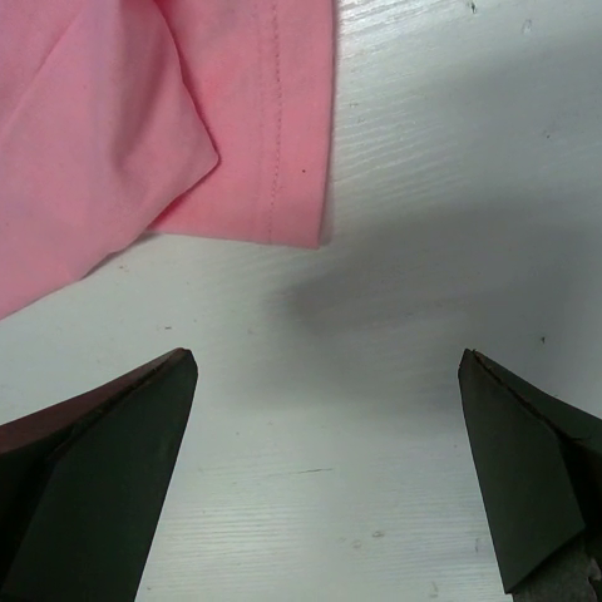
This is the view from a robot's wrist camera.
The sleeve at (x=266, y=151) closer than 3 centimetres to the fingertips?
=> no
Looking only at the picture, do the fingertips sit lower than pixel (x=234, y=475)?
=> no
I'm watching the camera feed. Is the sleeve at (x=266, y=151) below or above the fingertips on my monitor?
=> above
